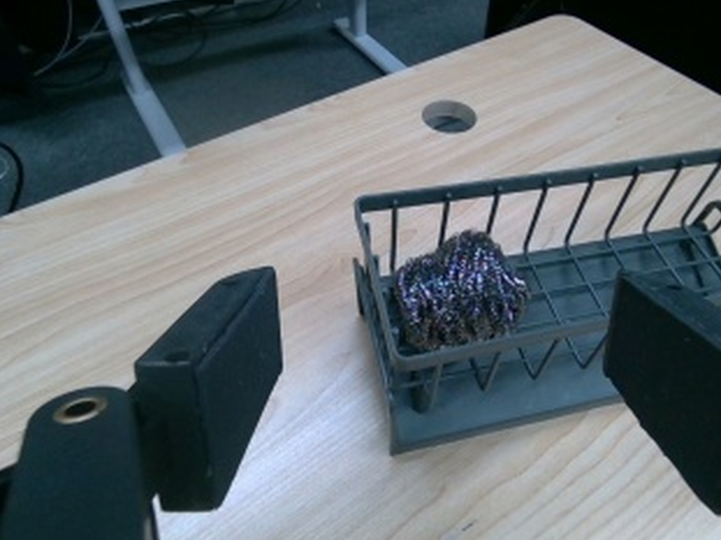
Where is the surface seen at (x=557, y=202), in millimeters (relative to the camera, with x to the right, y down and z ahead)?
(155, -53, 385)

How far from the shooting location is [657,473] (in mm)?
257

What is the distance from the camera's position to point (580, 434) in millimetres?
271

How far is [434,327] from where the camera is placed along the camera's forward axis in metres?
0.219

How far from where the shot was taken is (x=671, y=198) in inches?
15.17

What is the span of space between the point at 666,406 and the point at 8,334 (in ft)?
1.171

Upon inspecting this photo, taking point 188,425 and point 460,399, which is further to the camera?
point 460,399

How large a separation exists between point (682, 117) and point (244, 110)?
1.325 m

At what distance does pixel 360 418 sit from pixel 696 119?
0.421 meters

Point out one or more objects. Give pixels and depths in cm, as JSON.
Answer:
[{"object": "basket", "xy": [705, 244], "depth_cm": 30.1}]

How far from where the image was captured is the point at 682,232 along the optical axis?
30.9 centimetres

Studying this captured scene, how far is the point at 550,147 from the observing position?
42.5cm

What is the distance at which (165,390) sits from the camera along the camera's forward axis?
68mm

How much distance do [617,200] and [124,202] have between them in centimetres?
37.9

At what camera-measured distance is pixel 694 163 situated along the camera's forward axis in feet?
0.865

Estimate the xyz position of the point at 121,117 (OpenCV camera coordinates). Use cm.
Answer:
(-69.6, -44.9, 152.6)

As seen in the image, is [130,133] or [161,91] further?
[161,91]

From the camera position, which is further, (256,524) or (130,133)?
(130,133)
